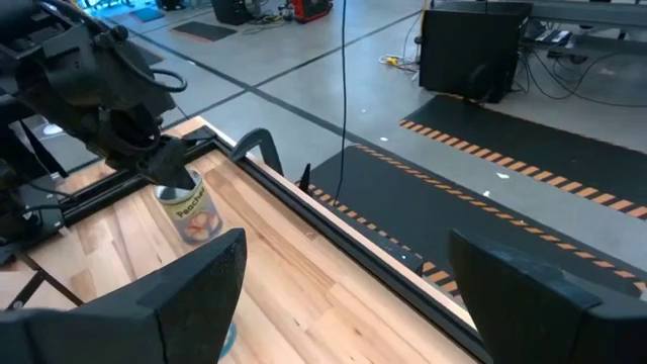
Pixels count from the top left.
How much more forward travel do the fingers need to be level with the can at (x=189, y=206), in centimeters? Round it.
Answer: 34 cm.
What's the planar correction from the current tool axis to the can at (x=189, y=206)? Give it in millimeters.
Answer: Left: 203 mm / down: 144 mm.
